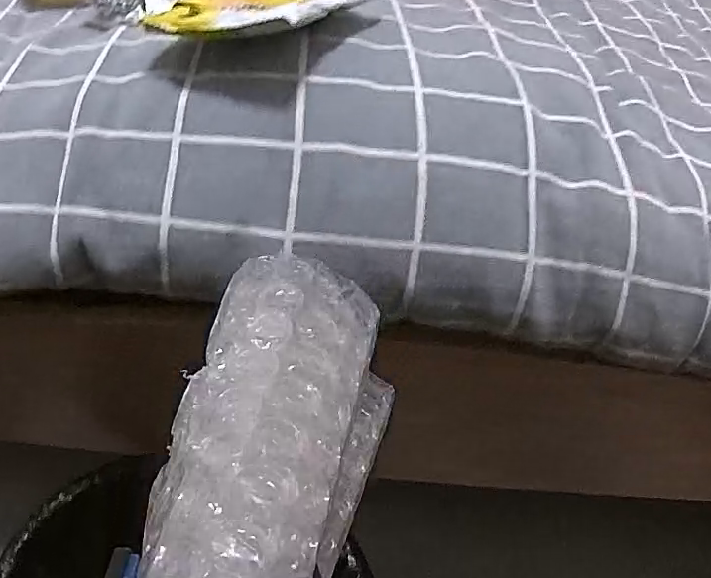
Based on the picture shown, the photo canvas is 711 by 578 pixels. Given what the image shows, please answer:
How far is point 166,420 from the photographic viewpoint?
1.231 feet

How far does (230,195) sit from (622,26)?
1.054 ft

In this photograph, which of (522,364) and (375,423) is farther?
(522,364)

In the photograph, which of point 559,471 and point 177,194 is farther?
point 559,471

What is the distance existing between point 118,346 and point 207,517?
0.241 metres

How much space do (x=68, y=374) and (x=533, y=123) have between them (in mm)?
291

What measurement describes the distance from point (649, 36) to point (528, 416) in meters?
0.285

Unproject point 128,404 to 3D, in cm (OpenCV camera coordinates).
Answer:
(-14.3, 7.1, 36.1)

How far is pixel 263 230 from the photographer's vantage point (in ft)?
0.783

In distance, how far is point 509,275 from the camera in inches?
9.80

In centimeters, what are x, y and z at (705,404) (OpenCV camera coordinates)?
(21.4, 5.5, 32.2)

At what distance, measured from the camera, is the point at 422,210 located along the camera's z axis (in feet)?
0.791

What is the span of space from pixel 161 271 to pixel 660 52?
0.358m

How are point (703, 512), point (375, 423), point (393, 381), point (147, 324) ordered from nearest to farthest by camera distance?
point (375, 423) → point (147, 324) → point (393, 381) → point (703, 512)

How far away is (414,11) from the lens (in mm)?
323

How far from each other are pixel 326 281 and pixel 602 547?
660 mm

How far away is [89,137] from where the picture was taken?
0.240 meters

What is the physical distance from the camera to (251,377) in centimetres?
12.1

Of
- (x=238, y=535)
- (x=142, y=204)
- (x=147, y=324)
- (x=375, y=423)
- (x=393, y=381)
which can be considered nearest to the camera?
(x=238, y=535)

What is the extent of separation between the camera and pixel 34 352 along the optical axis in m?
0.317

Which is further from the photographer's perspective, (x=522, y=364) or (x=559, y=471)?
(x=559, y=471)

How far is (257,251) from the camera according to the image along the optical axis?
24.0cm

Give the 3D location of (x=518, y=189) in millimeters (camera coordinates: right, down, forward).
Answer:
(69, -43, 249)
